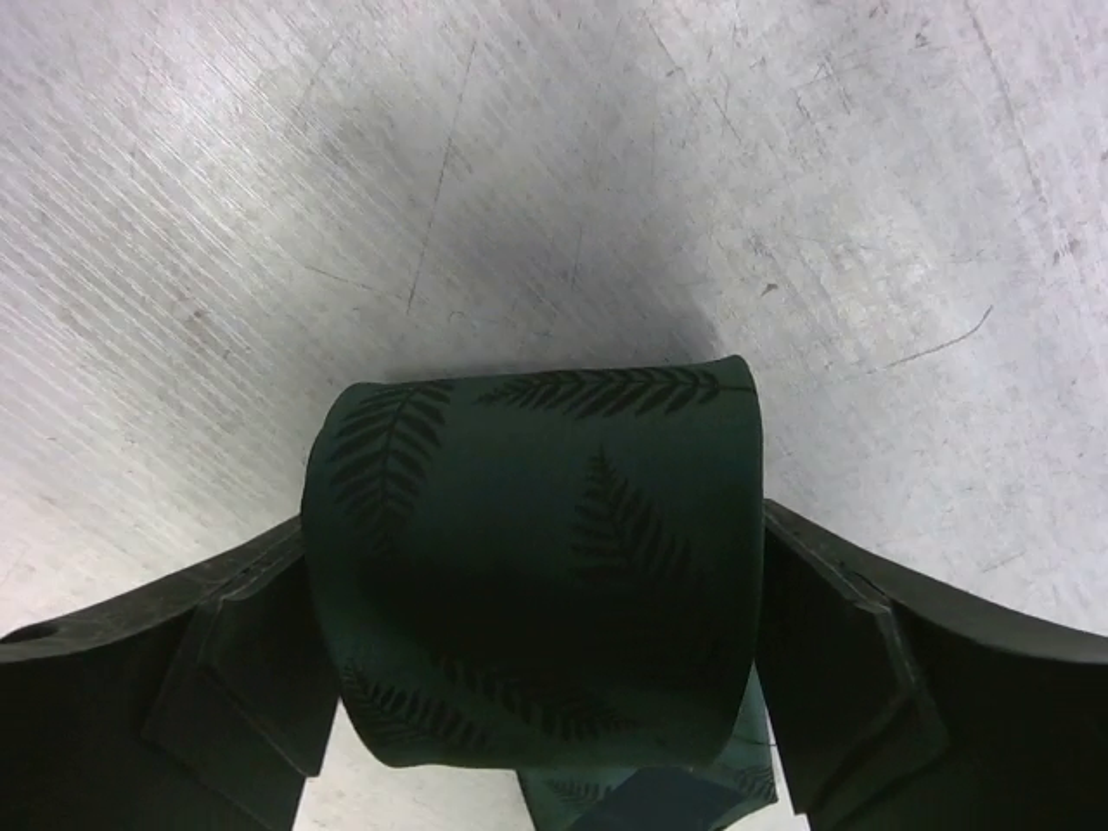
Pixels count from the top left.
From the image, the width of the dark green leaf-printed fabric necktie at (x=537, y=544) is estimated at 6cm.
Looking through the camera, the dark green leaf-printed fabric necktie at (x=537, y=544) is about 10cm away.
